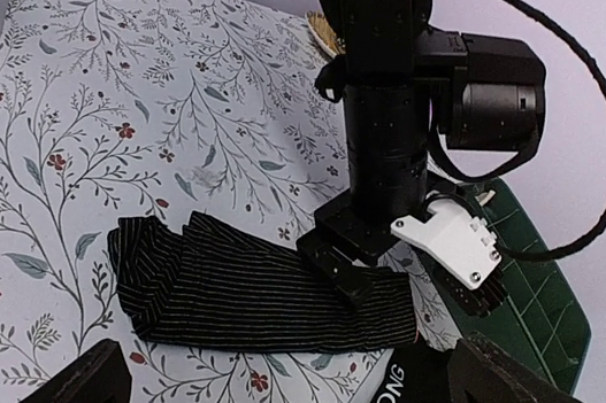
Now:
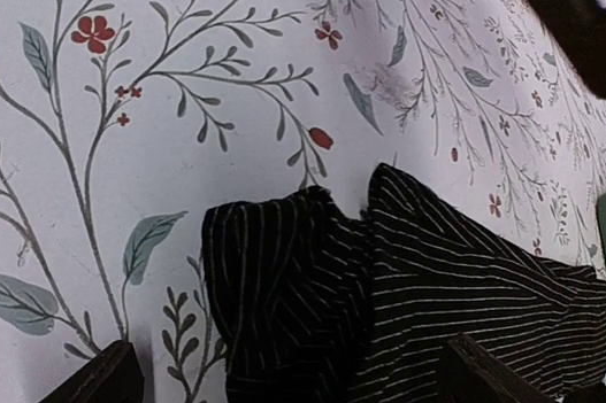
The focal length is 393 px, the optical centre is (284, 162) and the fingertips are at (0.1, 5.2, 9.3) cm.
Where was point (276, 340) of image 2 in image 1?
[138, 275]
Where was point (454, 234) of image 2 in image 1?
[240, 242]
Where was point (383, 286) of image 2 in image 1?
[188, 256]
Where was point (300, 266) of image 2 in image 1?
[146, 245]
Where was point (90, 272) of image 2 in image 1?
[61, 254]
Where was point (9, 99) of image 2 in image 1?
[23, 188]
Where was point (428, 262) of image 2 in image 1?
[220, 252]
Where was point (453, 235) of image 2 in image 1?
[239, 242]
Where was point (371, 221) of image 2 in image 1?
[184, 232]
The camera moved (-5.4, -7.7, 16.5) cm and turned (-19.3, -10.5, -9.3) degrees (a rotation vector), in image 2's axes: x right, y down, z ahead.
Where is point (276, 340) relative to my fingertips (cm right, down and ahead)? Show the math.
Match in image 1: (138, 275)
Lens distortion: noticeable, but triangulation still works here
Without the rotation = (138, 275) rotated by (19.3, 10.5, 9.3) degrees = (214, 120)
Parallax in y = 120 - 340 = -220 px
Pixels from centre = 120 - 162 = -42 px
Depth = (focal length · move down - pixels from centre · move ahead) / parallax = (393 · (-7.7) - (-42) · 16.5) / (-220) = (-3026.1 - (-693)) / (-220) = -2333.1 / (-220) = 10.6 cm
Right of the camera ≈ -0.3 cm
Down from the camera ≈ 5.2 cm
Offset = (right, down, depth) - fingertips = (-0.3, 5.2, 10.6) - (0.1, 5.2, 9.3) = (-0.4, 0.0, 1.3) cm
Would the fingertips close on that exact spot? maybe
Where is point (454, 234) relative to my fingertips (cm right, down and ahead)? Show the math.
Match in image 1: (240, 242)
Lens distortion: too large to triangulate
Depth by eye ≈ 15.9 cm
Right of the camera ≈ 7.4 cm
Down from the camera ≈ 3.2 cm
Offset = (right, down, depth) - fingertips = (7.4, 3.2, 15.9) - (0.1, 5.2, 9.3) = (7.3, -2.0, 6.6) cm
Would the fingertips close on that exact spot? no
